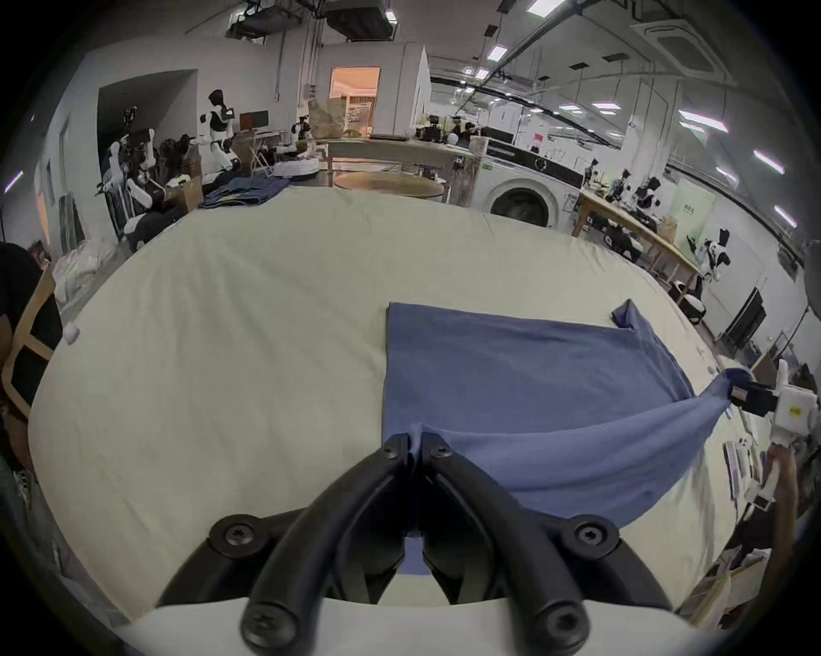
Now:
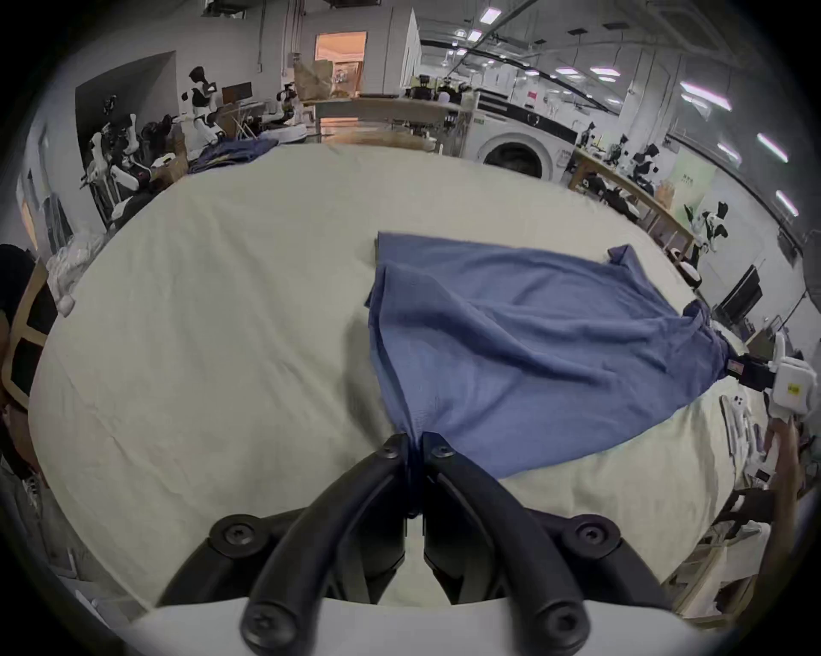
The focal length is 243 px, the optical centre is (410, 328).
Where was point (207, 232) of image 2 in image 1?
[213, 288]
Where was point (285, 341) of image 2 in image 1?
[294, 431]
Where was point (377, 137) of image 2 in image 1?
[386, 178]
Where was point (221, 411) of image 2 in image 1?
[233, 493]
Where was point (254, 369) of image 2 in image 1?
[264, 457]
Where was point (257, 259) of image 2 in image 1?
[263, 330]
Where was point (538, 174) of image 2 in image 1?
[544, 219]
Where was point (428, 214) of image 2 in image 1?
[437, 284]
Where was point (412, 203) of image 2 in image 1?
[422, 270]
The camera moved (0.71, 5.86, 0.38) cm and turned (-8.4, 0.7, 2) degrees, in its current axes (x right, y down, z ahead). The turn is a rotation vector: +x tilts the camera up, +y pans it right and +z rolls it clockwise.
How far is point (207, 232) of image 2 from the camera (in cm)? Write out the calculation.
Match in image 1: (213, 288)
Lens distortion: too large to triangulate
Depth ~ 28.5 cm
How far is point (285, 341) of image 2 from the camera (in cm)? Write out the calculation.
Match in image 1: (294, 431)
Lens distortion: too large to triangulate
Depth ~ 20.6 cm
